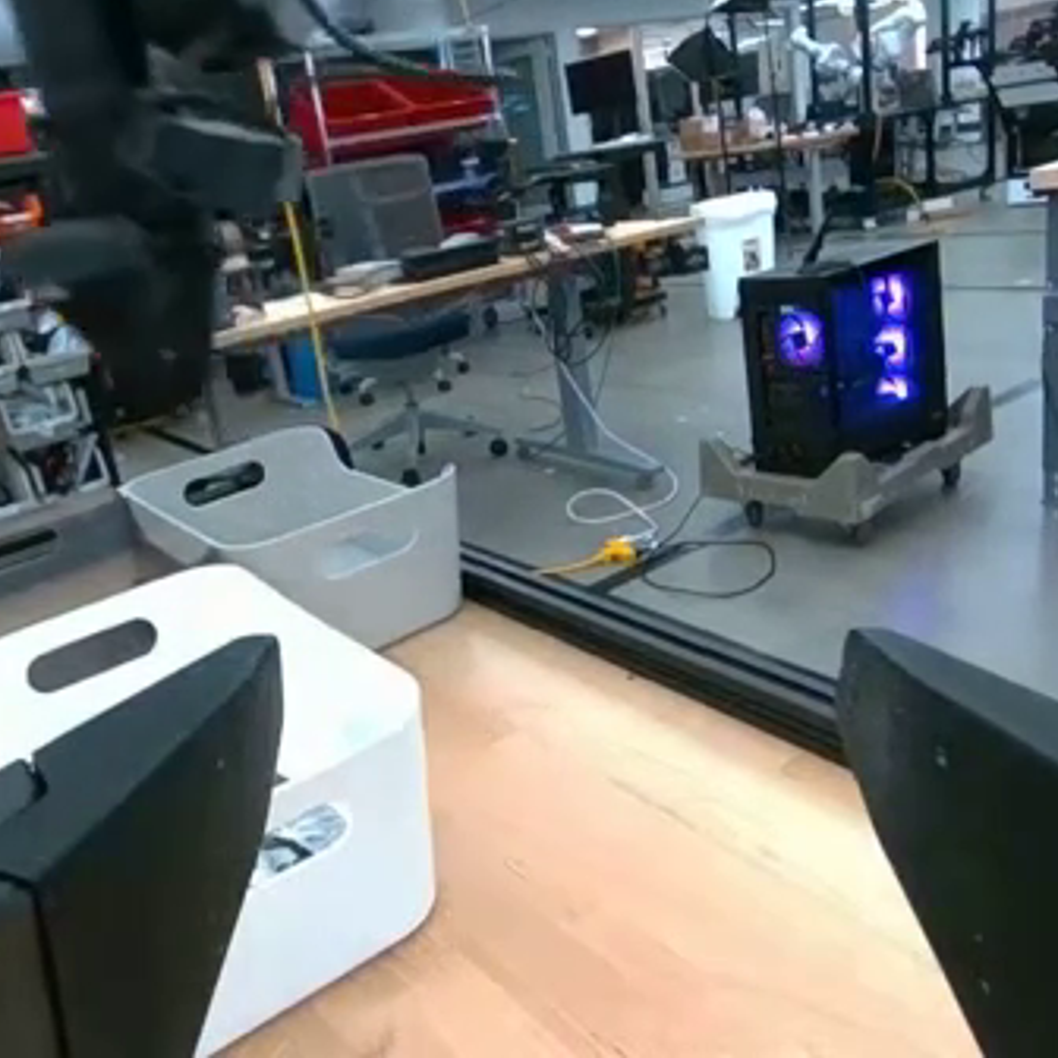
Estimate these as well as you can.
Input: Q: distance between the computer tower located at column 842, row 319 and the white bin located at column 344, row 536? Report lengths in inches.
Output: 87.6
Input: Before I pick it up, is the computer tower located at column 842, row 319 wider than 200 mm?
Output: yes
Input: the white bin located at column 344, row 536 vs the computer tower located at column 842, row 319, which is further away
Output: computer tower
